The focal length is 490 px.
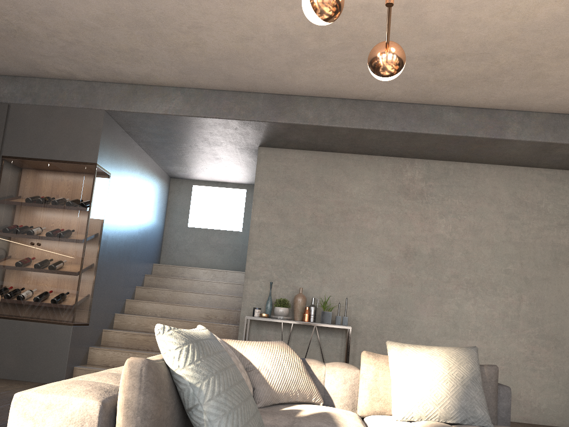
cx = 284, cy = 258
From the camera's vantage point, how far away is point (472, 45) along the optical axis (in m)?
3.78

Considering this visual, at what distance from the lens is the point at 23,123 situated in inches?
198

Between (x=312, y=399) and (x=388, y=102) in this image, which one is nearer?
(x=312, y=399)

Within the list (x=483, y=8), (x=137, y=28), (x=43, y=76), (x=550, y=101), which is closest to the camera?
(x=483, y=8)

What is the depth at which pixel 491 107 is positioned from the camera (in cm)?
476

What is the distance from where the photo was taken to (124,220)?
227 inches

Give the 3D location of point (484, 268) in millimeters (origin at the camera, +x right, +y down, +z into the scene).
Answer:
(2172, 112, 5336)

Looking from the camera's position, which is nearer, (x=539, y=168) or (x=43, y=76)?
(x=43, y=76)

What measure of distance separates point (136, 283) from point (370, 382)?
14.0 feet

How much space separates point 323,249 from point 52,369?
300 cm

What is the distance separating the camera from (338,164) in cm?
557

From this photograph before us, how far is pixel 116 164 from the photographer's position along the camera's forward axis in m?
5.42

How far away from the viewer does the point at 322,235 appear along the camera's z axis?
5.47 metres

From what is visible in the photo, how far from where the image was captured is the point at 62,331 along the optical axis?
4.74 m

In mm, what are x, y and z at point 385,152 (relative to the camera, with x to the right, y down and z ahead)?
(1119, -1174, 5414)

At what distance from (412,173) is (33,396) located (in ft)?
16.0

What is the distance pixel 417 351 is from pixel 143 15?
3.22 m

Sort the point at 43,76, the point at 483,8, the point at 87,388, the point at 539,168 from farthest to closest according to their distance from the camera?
the point at 539,168 → the point at 43,76 → the point at 483,8 → the point at 87,388

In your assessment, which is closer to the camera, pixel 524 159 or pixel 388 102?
pixel 388 102

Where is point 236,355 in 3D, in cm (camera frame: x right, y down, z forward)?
(-26, 52, 265)

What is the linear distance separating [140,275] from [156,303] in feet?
2.17

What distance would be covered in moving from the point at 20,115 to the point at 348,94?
11.0 ft

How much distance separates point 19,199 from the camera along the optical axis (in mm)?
4941
